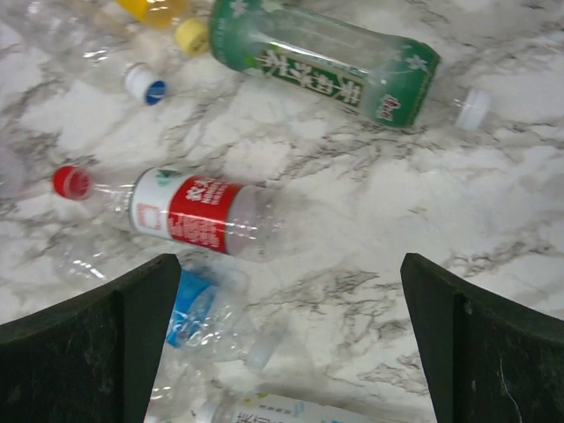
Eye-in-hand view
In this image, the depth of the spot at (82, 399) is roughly 88 millimeters.
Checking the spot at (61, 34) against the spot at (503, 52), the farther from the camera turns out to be the spot at (61, 34).
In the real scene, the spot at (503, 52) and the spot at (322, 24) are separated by 150 millimeters, point to point.
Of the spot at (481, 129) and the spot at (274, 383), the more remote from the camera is the spot at (274, 383).
